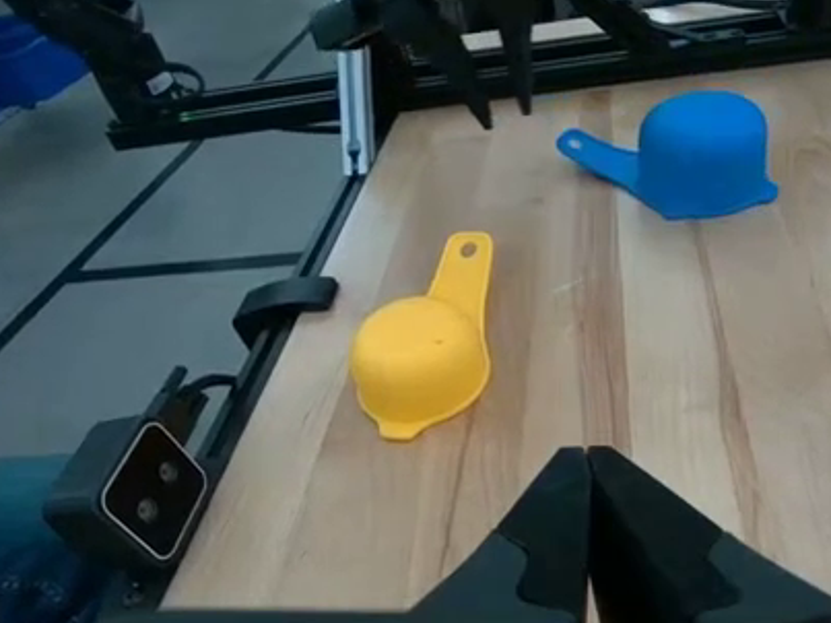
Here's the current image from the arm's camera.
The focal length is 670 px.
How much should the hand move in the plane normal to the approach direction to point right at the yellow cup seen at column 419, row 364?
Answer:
52 mm left, then 48 mm down
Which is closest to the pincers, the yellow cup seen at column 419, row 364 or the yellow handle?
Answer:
the yellow cup
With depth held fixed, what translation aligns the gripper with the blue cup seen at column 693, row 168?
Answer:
86 mm right, then 25 mm up
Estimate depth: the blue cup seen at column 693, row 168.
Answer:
363 mm
